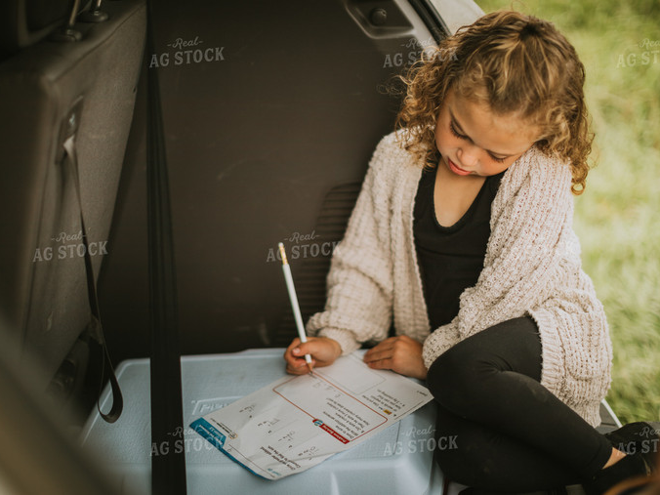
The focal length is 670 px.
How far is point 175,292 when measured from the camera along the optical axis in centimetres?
104

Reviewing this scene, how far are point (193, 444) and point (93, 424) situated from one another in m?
0.18

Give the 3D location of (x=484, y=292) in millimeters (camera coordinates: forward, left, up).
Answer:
(1110, -256, -74)

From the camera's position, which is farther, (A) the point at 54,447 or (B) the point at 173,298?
(B) the point at 173,298

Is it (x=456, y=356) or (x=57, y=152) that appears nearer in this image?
(x=57, y=152)

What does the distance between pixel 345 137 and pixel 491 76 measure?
309 millimetres

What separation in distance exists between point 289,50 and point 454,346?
22.1 inches

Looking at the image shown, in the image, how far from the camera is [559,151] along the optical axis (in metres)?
1.10

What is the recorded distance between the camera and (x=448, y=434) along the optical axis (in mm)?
1067

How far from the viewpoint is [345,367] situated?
122cm

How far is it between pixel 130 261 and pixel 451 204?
59cm

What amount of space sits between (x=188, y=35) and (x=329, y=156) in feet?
1.04

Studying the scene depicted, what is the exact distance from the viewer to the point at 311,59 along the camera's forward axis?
115cm

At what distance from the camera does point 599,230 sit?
1.65 metres

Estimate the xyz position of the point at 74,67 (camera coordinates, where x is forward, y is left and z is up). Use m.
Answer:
(0.84, 0.32, 0.22)

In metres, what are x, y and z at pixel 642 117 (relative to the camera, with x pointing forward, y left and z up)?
(1.57, -0.74, 0.31)

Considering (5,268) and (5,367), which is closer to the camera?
(5,367)

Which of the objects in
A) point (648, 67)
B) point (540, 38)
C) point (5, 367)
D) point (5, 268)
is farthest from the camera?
point (648, 67)

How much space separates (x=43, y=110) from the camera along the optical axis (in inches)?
31.4

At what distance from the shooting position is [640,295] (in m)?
1.56

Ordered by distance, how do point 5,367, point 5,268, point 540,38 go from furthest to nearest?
point 540,38 > point 5,268 > point 5,367

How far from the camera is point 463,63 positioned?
105cm

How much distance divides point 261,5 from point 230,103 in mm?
173
